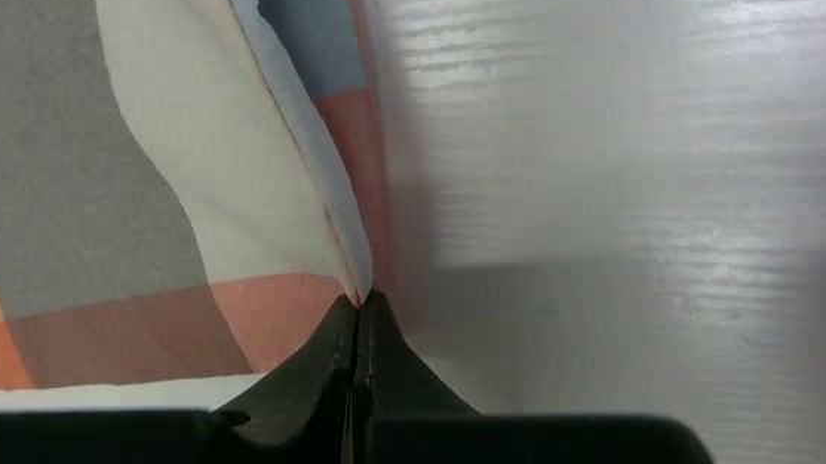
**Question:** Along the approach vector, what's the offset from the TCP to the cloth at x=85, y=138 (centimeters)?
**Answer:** 5.7 cm

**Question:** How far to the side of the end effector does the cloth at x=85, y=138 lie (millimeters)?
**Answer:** 87 mm left

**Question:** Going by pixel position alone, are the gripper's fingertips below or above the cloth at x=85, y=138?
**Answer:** below

